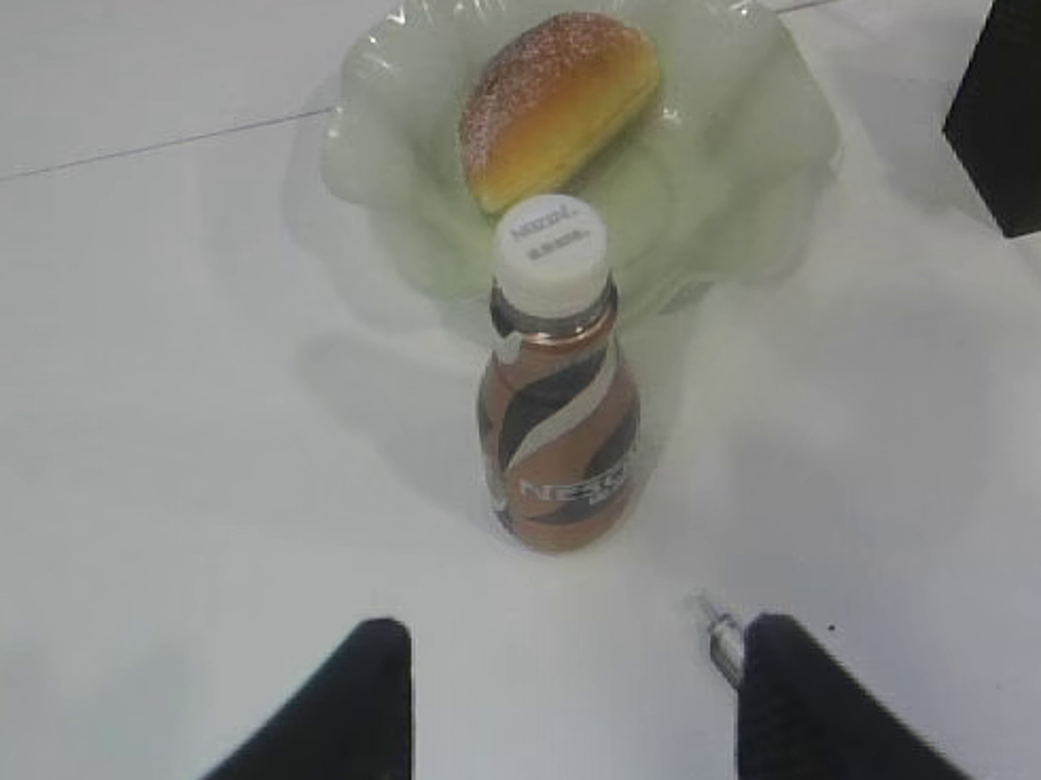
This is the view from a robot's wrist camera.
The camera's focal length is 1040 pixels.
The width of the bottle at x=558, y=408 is 4.5 cm.
